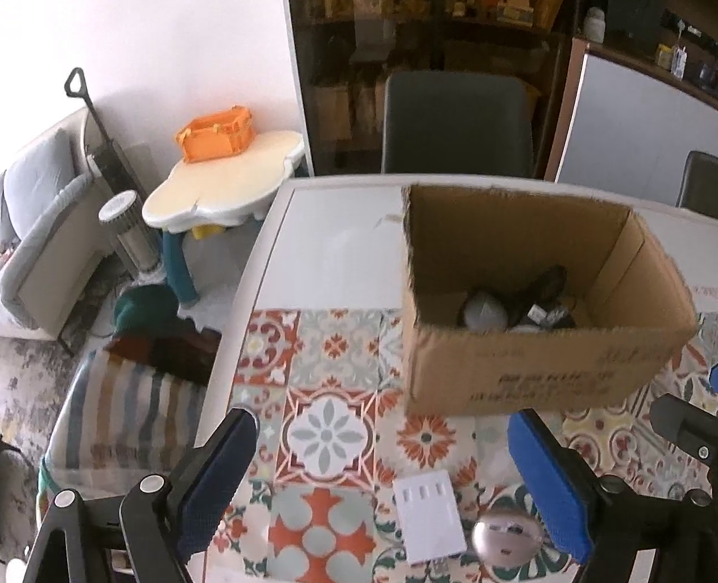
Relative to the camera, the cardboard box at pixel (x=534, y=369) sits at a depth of 22 cm.
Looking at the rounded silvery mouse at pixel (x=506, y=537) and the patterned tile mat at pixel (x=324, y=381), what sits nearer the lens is the rounded silvery mouse.
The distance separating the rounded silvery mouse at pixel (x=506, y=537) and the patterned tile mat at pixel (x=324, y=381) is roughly 22 cm.
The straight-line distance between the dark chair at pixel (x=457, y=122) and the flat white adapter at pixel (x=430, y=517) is 82 cm.
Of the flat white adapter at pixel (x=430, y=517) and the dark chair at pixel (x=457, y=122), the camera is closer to the flat white adapter.
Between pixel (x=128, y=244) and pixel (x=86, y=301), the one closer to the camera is pixel (x=128, y=244).
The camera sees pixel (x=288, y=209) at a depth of 54 cm.
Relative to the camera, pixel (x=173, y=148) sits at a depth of 144 cm.
